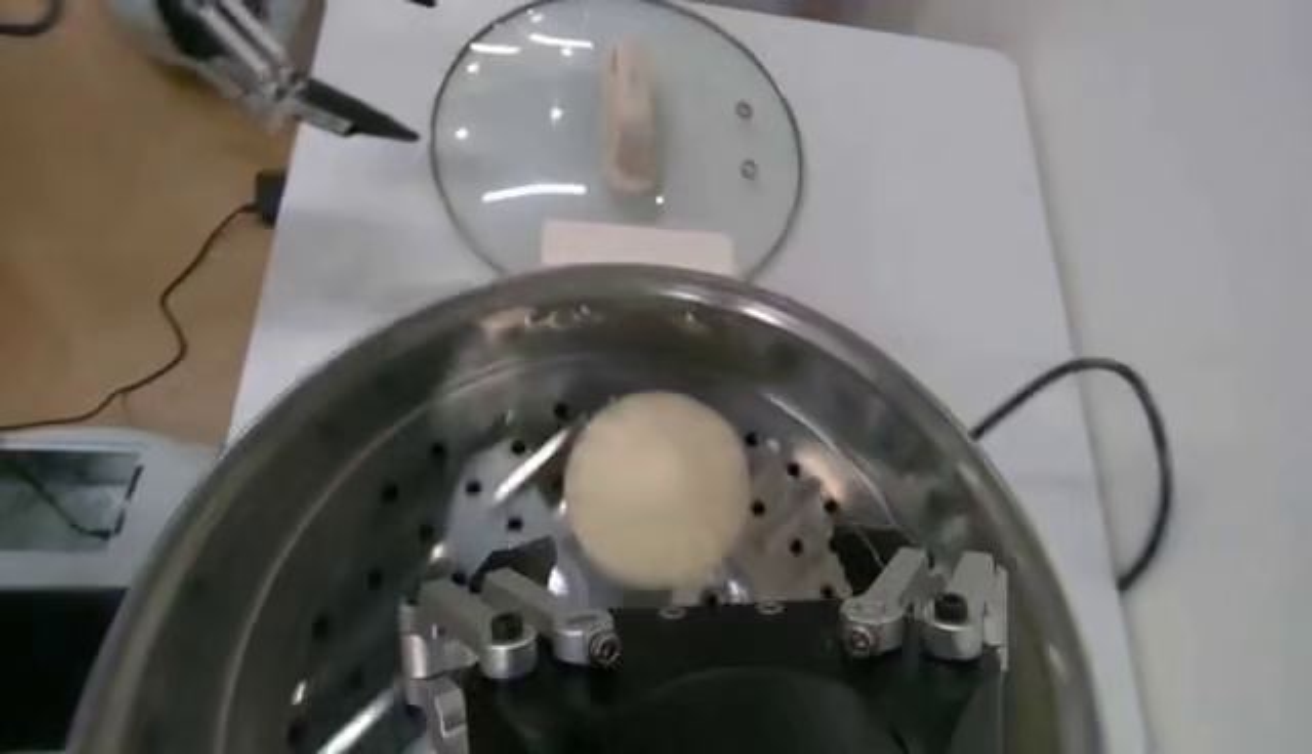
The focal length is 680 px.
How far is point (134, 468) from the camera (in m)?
0.849
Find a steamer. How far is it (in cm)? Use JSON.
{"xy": [310, 494], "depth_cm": 24.6}
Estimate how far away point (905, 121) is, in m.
0.558
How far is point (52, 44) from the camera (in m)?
1.275
